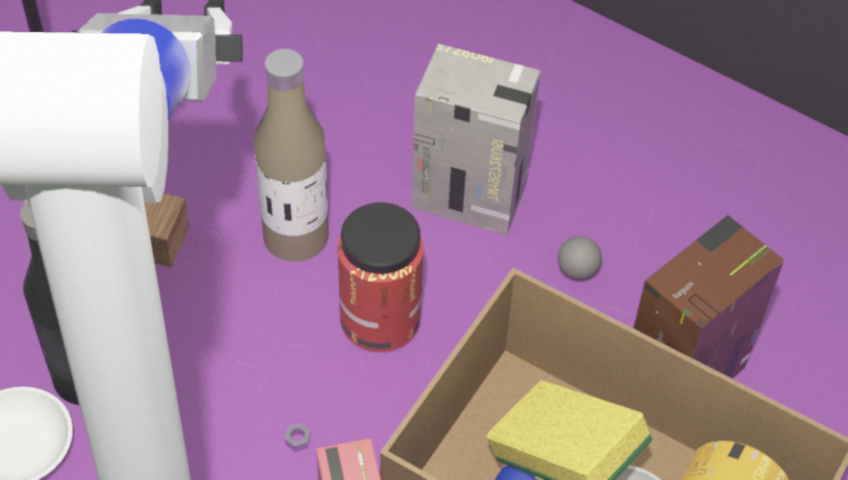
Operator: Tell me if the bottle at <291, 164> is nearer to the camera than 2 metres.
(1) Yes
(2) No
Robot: 1
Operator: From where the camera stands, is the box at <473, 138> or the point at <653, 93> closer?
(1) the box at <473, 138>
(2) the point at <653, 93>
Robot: 1
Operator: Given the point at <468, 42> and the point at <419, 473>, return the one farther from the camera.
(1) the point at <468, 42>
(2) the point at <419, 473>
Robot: 1
